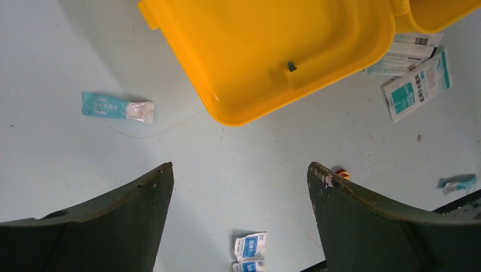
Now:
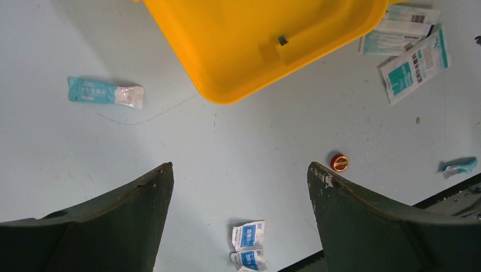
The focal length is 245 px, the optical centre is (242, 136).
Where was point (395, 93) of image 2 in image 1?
[398, 111]
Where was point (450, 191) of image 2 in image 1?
[448, 207]
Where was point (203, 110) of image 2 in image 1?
[211, 125]
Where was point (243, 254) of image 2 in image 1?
[244, 264]
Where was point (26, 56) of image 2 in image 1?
[44, 72]
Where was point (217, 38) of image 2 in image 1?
[229, 62]
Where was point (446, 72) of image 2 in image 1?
[448, 92]
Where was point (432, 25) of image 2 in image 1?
[435, 47]
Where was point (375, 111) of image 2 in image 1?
[378, 129]
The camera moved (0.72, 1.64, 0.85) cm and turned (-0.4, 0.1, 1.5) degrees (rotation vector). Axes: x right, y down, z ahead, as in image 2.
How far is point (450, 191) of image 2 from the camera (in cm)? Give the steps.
Same point in image 1: (448, 207)
Lens distortion: small
With the camera's turn undone = (448, 207) rotated by (0.4, -0.1, -1.5) degrees = (449, 200)
Shift in y = 200 − 191 = 9 px, too small to triangulate
Depth by eye ≈ 42.5 cm
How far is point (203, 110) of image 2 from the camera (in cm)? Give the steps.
Same point in image 1: (211, 125)
Lens distortion: small
With the camera's turn undone = (211, 125) rotated by (0.4, -0.1, -1.5) degrees = (210, 124)
Shift in y = 124 − 110 = 14 px
Pixels from centre = 124 − 136 = -12 px
Depth = (focal length × move down − pixels from centre × move ahead) / shift = (245 × 1.64 − (-12) × 0.85) / 14 = (401.8 − (-10.2)) / 14 = 412 / 14 = 29.4 cm
